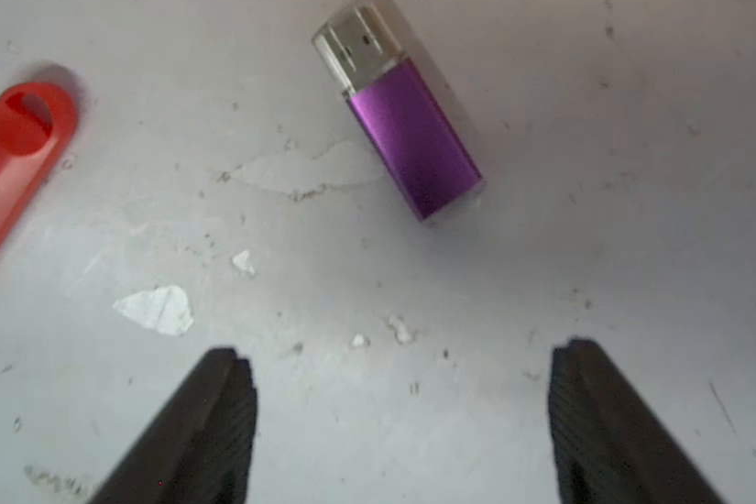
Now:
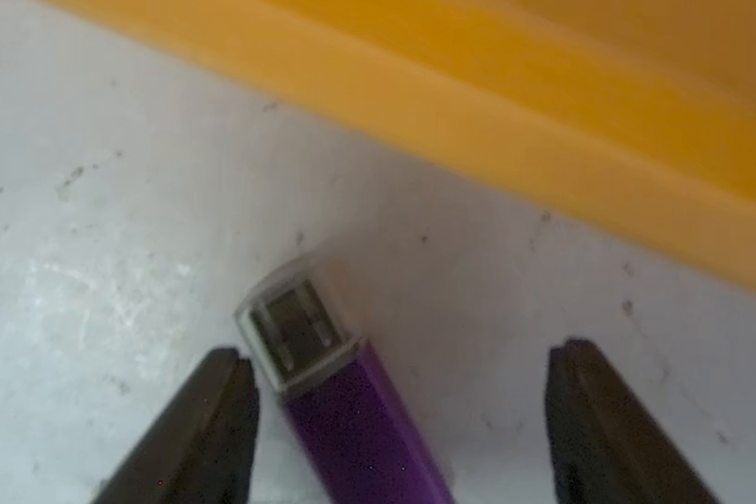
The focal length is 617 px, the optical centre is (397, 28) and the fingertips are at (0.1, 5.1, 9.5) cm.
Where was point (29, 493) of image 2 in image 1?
[174, 182]
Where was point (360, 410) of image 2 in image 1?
[406, 100]
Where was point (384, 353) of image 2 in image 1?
[422, 67]
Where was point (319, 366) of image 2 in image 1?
[375, 70]
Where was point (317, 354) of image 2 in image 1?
[373, 61]
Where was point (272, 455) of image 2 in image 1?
[344, 151]
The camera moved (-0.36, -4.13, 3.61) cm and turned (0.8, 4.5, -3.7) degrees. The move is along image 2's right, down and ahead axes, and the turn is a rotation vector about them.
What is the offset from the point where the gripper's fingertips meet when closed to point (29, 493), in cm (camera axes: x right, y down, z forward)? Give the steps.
Match in image 1: (174, 182)
Lens distortion: small
With the camera's turn undone = (174, 182) rotated by (-0.8, -4.5, 3.7) degrees = (106, 180)
Shift in y = 180 - 493 = -313 px
Pixels from centre = 180 - 28 = 152 px
Depth = (focal length × move down - pixels from centre × move ahead) / shift = (617 × (-4.13) - 152 × 3.61) / (-313) = (-2548.21 - 548.72) / (-313) = -3096.93 / (-313) = 9.9 cm
Right of the camera ≈ -5.9 cm
Down from the camera ≈ 7.0 cm
Offset = (right, down, depth) - fingertips = (-5.9, 7.0, 9.9) - (0.1, 5.1, 9.5) = (-6.0, 1.9, 0.4) cm
If I closed now, would that point be between the fingertips? no
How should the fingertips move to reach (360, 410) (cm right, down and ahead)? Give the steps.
Match in image 1: (406, 100)
Lens distortion: small
With the camera's turn undone = (406, 100) rotated by (-0.8, -4.5, 3.7) degrees = (353, 108)
Shift in y = 108 - 410 = -302 px
Pixels from centre = 108 - 28 = 80 px
Depth = (focal length × move down - pixels from centre × move ahead) / shift = (617 × (-4.13) - 80 × 3.61) / (-302) = (-2548.21 - 288.8) / (-302) = -2837.01 / (-302) = 9.4 cm
Right of the camera ≈ -0.6 cm
Down from the camera ≈ 5.4 cm
Offset = (right, down, depth) - fingertips = (-0.6, 5.4, 9.4) - (0.1, 5.1, 9.5) = (-0.7, 0.3, -0.1) cm
If I closed now, would that point be between the fingertips? yes
